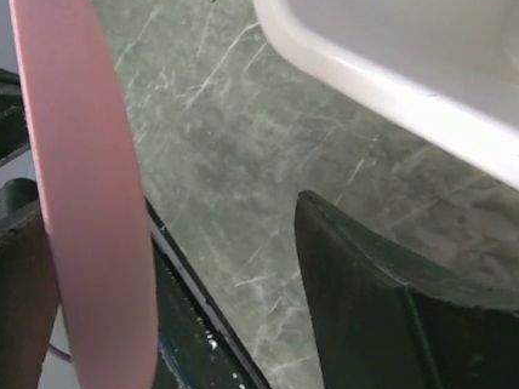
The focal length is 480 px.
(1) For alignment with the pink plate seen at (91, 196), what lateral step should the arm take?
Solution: left by 2.1 cm
